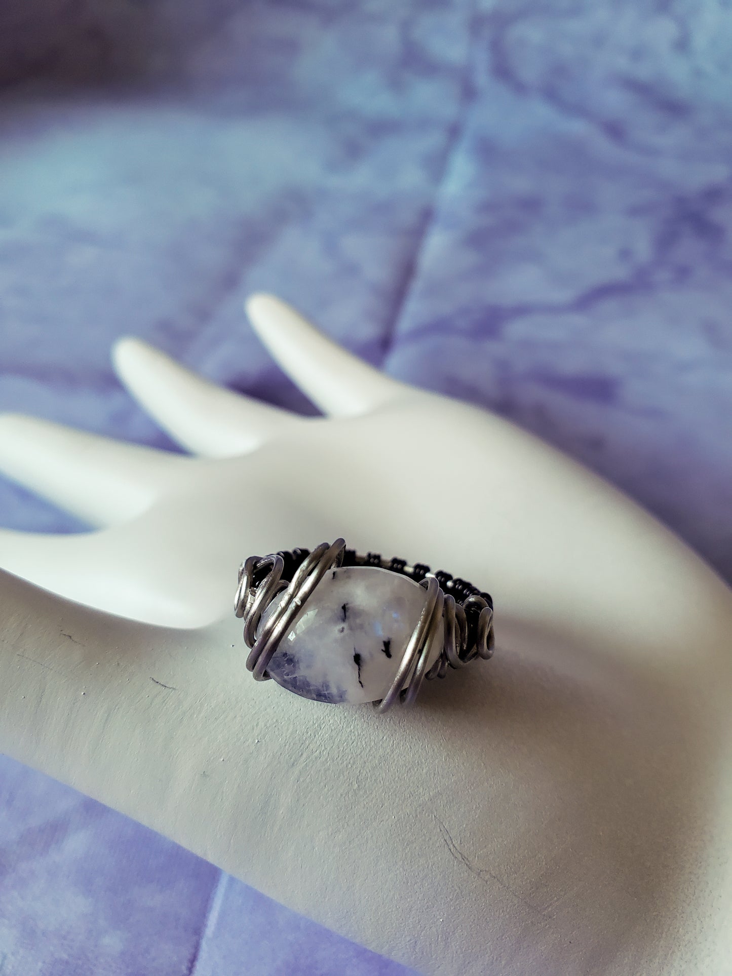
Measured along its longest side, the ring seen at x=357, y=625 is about 23 mm.
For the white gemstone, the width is 11 mm.
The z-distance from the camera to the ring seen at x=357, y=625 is 110 mm.
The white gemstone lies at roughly 110 mm from the camera.
